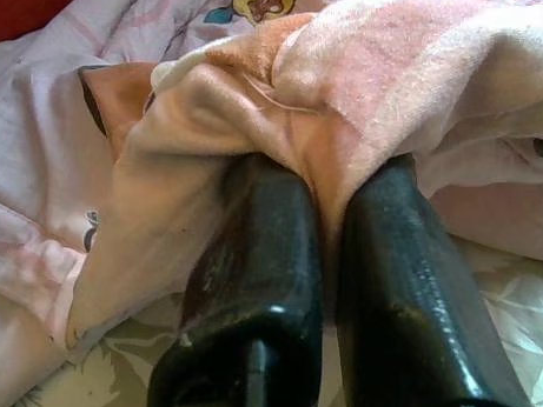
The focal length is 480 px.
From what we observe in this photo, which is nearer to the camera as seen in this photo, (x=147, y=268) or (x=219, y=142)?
(x=219, y=142)

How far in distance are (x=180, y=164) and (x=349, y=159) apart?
0.05 m

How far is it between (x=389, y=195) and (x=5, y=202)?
0.35m

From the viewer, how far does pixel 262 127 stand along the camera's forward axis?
0.263ft

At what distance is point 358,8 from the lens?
8.8cm

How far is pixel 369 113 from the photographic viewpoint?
0.07 meters

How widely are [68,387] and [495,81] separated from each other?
34.6 cm

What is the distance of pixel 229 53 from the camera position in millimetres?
91

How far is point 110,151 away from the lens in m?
0.33

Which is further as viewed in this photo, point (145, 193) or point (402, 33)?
point (145, 193)

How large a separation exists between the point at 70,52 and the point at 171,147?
1.249 feet

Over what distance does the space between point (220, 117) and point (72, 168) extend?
11.23 inches

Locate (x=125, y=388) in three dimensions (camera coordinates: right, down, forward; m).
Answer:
(-0.098, 0.125, 0.328)

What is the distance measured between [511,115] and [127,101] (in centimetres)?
28.3

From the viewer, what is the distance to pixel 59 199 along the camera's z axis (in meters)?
0.34

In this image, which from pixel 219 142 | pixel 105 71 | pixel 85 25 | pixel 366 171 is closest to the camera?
pixel 366 171

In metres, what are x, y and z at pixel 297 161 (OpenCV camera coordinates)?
(0.004, -0.007, 0.074)

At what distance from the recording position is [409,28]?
0.08 m

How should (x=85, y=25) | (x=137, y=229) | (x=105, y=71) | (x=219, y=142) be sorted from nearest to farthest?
(x=219, y=142) → (x=137, y=229) → (x=105, y=71) → (x=85, y=25)

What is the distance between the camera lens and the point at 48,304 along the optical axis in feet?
1.08

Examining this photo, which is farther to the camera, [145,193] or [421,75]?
[145,193]

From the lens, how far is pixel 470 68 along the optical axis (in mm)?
75

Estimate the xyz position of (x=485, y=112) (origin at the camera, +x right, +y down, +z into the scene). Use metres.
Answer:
(0.040, -0.017, 0.086)
